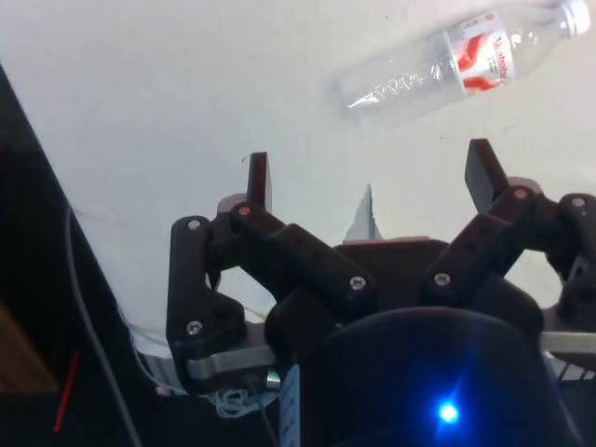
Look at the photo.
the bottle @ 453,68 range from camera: 517 millimetres.
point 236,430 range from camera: 1082 millimetres.
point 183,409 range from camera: 1095 millimetres.
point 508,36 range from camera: 501 millimetres.
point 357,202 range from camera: 717 millimetres.
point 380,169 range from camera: 679 millimetres.
